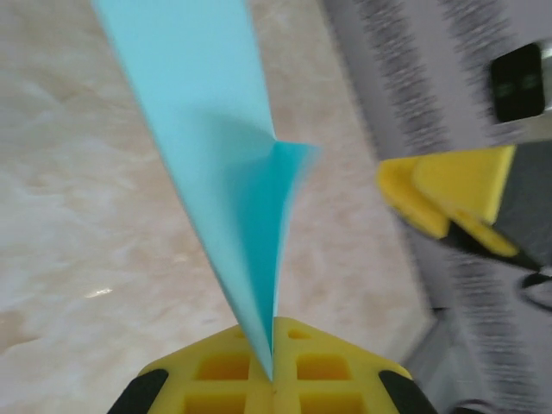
Operator: how much further is the point at (517, 299) than the point at (521, 147) from the cam
(Unit: millimetres)
Robot: 455 mm
Operator: Which is nearer in depth, the point at (300, 216) or the point at (16, 348)?
Robot: the point at (16, 348)
Operator: Where along the depth axis is the point at (536, 265), counting from the camera, in millimetres?
Robot: 152 mm
Operator: How much distance lies between the point at (161, 164) and the point at (159, 300), point to point, in millimetres?
Robot: 126 mm
Operator: Find the distance between the point at (161, 164) and the camera. (Unit: millimetres)
Robot: 324 mm
Operator: What distance is the point at (159, 300) from the camera at, in millimetres?
Robot: 295 mm
Operator: Next, the distance between the point at (300, 216) and the point at (521, 147). (Unit: millimetres)
Robot: 321 mm
